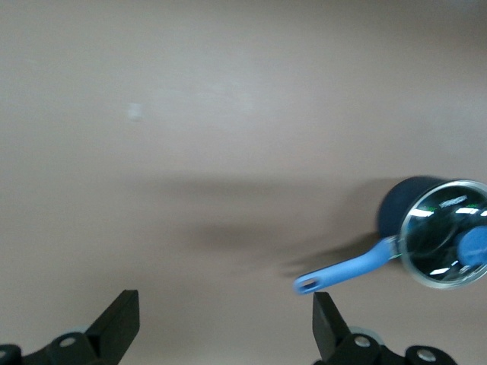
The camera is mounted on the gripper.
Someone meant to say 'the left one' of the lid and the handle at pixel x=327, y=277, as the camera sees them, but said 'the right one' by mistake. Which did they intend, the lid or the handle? The handle.
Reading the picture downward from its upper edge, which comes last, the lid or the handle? The handle.
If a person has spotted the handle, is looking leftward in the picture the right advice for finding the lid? No.
